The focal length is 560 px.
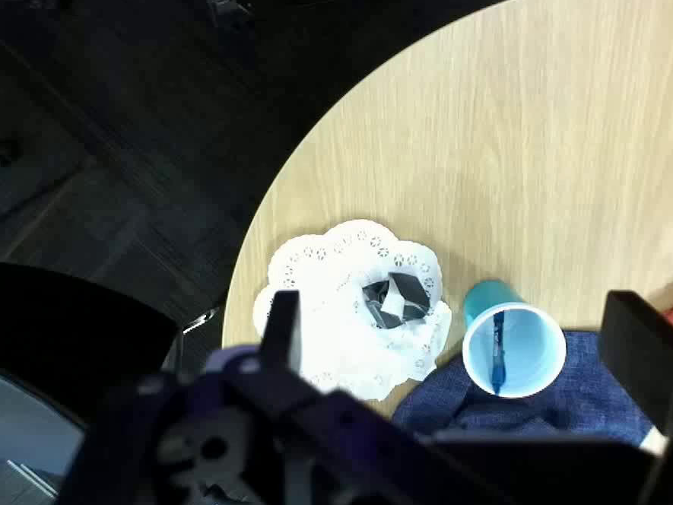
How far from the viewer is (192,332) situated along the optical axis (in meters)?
1.480

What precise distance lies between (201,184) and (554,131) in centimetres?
96.8

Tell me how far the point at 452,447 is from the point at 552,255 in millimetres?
589

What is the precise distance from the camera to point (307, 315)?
2.115 feet

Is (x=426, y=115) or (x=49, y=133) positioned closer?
(x=426, y=115)

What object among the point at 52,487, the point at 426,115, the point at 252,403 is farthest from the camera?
the point at 52,487

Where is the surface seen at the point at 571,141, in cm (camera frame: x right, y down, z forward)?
(25.1, -11.9, 59.2)

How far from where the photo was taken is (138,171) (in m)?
1.379

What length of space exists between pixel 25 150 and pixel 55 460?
0.751 m

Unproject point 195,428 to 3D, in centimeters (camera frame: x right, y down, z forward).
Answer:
(-2.8, 3.5, 11.0)

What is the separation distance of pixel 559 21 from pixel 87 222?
122.7 cm

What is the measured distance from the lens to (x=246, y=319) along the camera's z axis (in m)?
0.668

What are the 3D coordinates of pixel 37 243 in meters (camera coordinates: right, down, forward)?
(-0.769, -0.023, 1.448)

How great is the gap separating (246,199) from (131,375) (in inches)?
26.49

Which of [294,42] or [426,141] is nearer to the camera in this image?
[426,141]

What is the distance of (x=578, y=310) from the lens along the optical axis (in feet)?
2.151

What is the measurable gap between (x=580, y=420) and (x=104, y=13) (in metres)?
1.271

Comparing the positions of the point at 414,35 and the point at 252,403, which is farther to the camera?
the point at 414,35

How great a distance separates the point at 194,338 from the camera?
58.41 inches

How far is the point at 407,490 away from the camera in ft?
0.245

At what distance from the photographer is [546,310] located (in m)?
0.657

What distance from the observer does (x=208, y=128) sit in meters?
1.337

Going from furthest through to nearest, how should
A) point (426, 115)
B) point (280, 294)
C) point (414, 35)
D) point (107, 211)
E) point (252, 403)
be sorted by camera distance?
point (107, 211) > point (414, 35) > point (426, 115) > point (280, 294) > point (252, 403)
